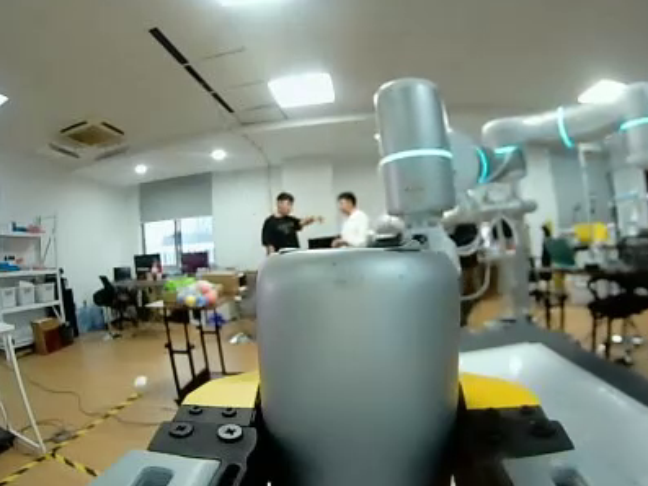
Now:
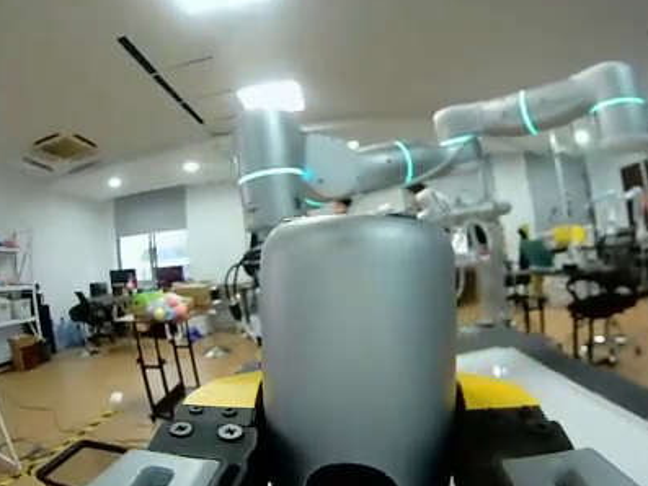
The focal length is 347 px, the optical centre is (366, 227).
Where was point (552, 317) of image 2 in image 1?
[572, 314]
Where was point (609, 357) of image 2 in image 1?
[625, 357]
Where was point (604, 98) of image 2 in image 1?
[633, 117]
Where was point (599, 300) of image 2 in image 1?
[618, 301]
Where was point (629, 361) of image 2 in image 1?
[644, 361]
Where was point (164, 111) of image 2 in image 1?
[193, 101]
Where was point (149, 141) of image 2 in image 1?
[177, 129]
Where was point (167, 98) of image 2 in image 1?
[197, 88]
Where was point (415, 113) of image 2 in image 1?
[448, 108]
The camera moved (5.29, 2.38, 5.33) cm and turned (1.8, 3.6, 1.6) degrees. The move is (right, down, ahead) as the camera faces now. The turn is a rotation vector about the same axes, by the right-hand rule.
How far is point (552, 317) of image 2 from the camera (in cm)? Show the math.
In image 1: (572, 314)
Lens distortion: too large to triangulate
Depth by eye ~ 320.1 cm
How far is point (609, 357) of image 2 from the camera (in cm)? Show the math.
In image 1: (625, 357)
Lens distortion: too large to triangulate
Depth by eye ~ 188.7 cm
